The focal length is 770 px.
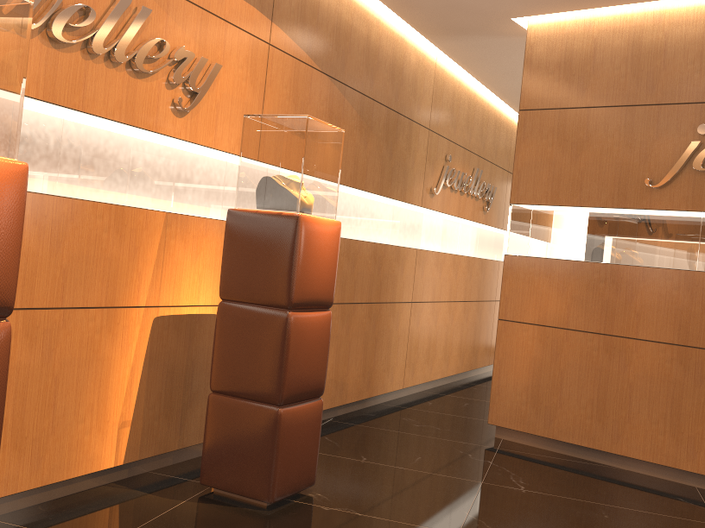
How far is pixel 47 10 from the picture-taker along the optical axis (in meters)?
3.29

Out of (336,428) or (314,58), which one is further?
(336,428)

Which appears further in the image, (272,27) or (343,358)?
(343,358)

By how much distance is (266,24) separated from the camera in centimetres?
478

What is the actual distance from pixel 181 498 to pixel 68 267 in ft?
4.27

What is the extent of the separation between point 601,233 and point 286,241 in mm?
2784

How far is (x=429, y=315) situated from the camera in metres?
7.78

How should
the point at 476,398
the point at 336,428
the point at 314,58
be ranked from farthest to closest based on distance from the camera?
the point at 476,398 → the point at 336,428 → the point at 314,58

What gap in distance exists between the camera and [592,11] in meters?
5.73

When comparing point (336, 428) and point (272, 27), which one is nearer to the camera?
point (272, 27)

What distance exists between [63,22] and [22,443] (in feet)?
6.19

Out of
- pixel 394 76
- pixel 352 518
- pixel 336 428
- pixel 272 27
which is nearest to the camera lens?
pixel 352 518

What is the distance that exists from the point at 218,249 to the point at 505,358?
8.53ft

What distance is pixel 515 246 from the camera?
6.02 m

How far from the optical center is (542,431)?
580 cm

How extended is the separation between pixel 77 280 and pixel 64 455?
2.75 feet

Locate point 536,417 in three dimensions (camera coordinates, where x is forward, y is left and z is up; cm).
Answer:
(583, -140, -116)

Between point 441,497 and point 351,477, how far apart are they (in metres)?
0.56

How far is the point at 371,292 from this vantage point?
6.50 m

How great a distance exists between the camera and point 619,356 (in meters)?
5.48

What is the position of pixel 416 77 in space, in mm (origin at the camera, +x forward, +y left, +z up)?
(6917, -575, 1694)

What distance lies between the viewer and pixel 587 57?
574 cm

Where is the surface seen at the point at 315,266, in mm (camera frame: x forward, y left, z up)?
(3970, 190, -11)
